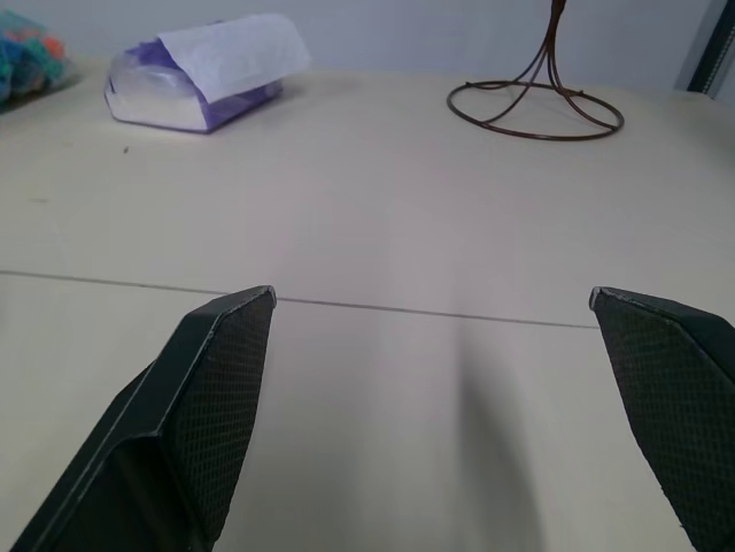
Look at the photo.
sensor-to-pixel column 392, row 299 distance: 0.214 meters
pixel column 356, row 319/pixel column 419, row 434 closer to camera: pixel column 419, row 434
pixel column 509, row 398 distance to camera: 0.171 meters
